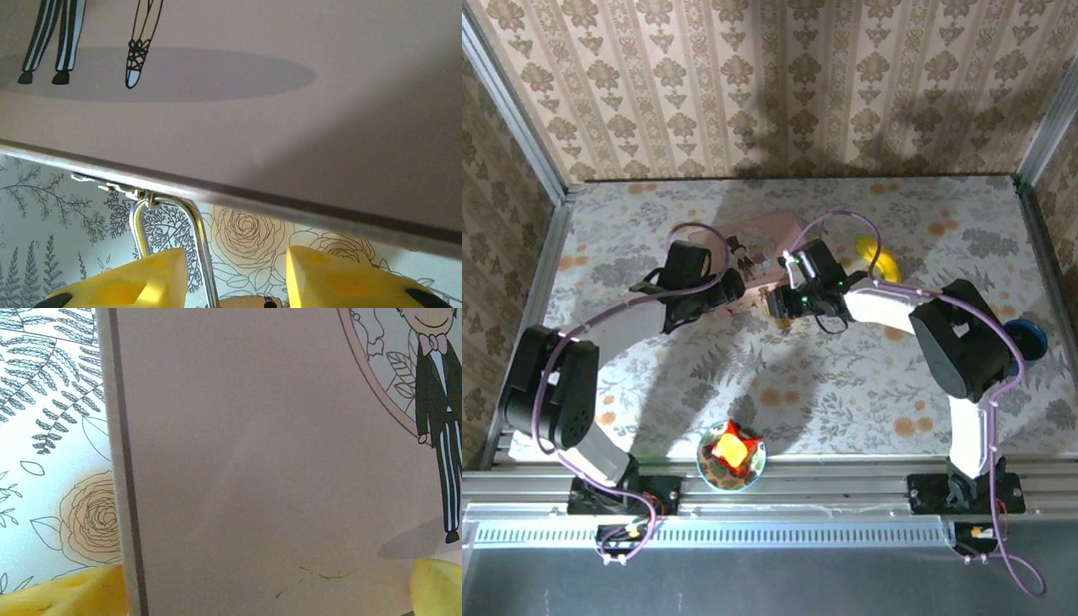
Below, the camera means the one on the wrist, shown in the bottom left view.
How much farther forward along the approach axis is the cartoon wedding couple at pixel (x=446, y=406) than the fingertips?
about 1.3 in

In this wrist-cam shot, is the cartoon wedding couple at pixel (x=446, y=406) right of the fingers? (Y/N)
Y

